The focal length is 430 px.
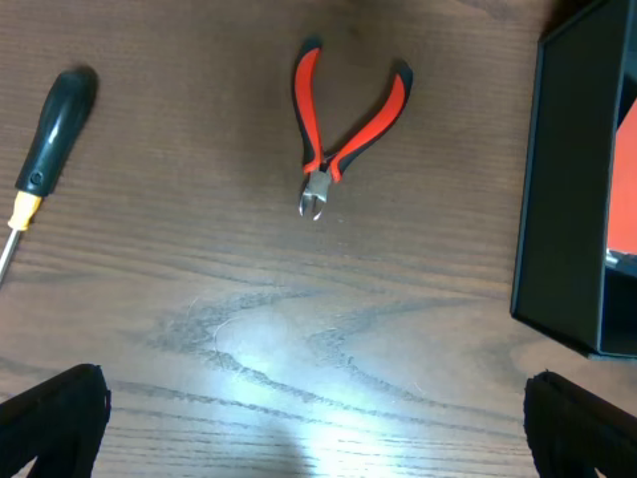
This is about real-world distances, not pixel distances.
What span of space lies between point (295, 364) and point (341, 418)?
0.048 m

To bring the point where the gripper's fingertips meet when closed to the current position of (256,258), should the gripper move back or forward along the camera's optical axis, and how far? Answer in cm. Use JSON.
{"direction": "forward", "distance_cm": 18.0}

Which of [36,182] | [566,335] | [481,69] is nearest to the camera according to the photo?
[566,335]

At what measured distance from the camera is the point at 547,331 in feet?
0.800

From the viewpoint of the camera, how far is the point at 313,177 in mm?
264

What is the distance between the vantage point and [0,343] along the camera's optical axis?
0.893 feet

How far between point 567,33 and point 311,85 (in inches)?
5.98

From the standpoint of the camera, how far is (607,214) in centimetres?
20.2

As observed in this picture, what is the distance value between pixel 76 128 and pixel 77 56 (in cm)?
4.7

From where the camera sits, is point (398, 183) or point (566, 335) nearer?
point (566, 335)

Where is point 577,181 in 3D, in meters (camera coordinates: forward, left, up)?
(0.225, -0.136, 0.030)

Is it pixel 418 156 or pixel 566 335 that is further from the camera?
pixel 418 156

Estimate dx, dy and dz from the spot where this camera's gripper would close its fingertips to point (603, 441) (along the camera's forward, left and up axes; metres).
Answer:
(-0.025, -0.048, 0.000)

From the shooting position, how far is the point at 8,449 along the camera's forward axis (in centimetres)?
6.6

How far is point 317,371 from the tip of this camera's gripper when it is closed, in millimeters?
193

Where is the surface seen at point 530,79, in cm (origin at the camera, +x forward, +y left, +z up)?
(27.6, -13.7, 10.3)

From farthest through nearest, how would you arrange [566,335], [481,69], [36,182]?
[481,69] > [36,182] > [566,335]

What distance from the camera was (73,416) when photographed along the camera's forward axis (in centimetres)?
8.3

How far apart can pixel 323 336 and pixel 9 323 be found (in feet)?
0.655

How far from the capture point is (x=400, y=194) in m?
0.277

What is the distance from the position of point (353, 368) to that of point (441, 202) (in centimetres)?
12.2

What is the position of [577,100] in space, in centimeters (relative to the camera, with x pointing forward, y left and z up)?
(23.1, -14.0, 7.5)

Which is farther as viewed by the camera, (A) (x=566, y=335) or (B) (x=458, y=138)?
(B) (x=458, y=138)

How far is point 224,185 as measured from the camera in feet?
0.893

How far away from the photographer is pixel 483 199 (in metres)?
0.280

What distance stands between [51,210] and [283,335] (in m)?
0.166

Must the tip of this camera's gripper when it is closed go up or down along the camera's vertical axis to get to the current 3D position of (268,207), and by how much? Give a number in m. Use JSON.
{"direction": "up", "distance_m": 0.054}
